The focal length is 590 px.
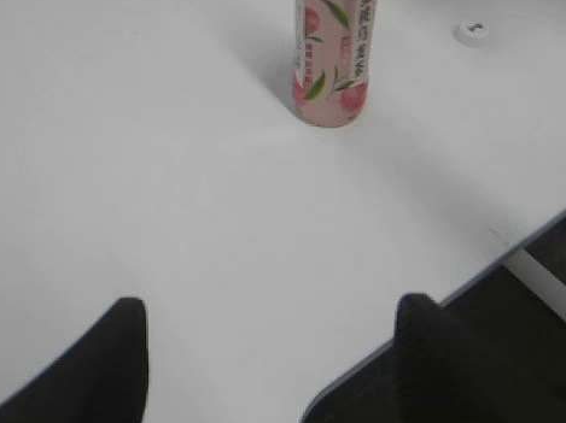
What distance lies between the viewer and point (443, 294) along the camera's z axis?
403 mm

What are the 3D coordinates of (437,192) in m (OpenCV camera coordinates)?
(0.116, -0.015, 0.453)

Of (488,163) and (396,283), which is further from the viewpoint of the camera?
(488,163)

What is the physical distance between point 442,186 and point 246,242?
155 millimetres

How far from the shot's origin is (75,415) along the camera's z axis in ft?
0.262

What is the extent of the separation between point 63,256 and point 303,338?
18.0 centimetres

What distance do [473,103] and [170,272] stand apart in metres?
0.291

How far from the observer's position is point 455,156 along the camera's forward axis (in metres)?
0.474

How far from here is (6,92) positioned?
1.728 feet

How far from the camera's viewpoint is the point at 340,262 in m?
0.418

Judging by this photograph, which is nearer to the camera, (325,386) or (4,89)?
(325,386)

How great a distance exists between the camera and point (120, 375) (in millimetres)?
100

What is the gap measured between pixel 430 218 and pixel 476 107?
0.128 m

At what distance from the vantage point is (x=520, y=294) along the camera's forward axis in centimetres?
127.1

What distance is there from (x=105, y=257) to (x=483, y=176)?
11.32 inches

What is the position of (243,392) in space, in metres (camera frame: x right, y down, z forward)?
(-0.024, 0.108, 0.367)

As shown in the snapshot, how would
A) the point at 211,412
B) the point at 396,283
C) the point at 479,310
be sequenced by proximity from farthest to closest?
1. the point at 479,310
2. the point at 396,283
3. the point at 211,412

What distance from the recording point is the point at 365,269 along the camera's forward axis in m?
0.414

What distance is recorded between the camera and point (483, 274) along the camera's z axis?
0.420m

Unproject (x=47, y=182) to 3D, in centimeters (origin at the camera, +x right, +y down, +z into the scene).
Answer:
(-18.6, -2.3, 46.4)

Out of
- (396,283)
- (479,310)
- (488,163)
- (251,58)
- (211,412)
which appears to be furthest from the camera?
(479,310)

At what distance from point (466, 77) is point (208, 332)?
32.0cm
